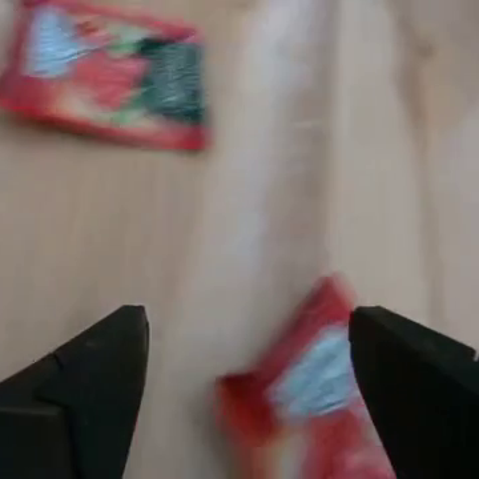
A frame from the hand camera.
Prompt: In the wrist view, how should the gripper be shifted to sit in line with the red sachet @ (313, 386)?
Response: 1.7 cm to the right and 1.9 cm down, roughly.

